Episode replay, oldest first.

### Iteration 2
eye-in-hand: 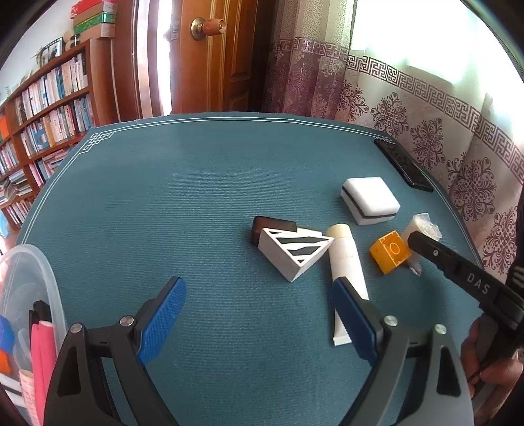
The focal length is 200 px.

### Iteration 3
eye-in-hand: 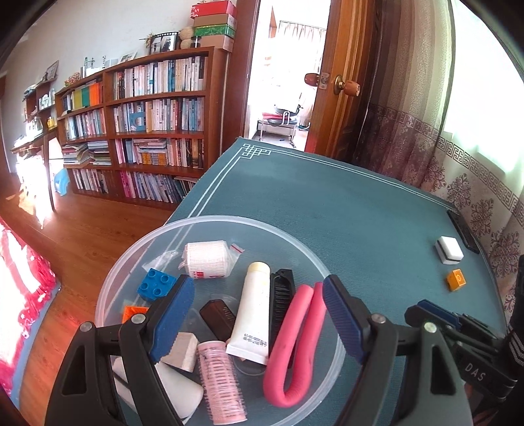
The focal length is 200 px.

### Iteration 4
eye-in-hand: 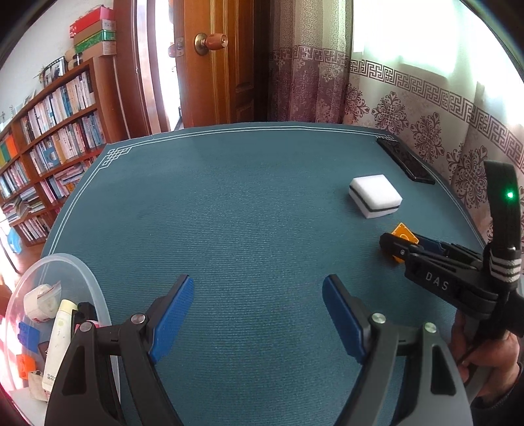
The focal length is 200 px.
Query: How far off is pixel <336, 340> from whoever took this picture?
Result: Around 13.3 centimetres
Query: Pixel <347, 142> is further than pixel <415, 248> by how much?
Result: Around 23.1 centimetres
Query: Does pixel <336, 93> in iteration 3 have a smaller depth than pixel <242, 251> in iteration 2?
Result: No
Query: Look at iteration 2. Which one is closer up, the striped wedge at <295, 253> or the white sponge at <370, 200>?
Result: The striped wedge
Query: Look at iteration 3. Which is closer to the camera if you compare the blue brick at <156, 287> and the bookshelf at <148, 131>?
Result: The blue brick
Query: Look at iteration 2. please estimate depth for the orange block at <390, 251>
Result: Around 15.6 centimetres
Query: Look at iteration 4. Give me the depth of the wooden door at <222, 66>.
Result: Around 49.7 centimetres
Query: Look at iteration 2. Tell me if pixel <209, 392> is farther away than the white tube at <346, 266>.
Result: No
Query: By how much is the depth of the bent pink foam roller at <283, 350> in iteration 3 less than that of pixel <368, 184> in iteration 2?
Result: 6.4 centimetres
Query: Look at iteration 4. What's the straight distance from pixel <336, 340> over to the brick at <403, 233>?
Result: Around 13.4 centimetres
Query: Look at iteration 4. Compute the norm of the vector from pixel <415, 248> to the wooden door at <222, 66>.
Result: Around 69.2 centimetres
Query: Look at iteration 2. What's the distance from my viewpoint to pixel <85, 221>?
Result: Around 16.5 centimetres
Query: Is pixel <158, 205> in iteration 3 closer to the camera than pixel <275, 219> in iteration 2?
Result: No
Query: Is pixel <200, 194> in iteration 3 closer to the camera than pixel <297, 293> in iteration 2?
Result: No
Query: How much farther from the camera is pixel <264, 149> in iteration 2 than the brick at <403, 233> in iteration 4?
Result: 10.1 centimetres
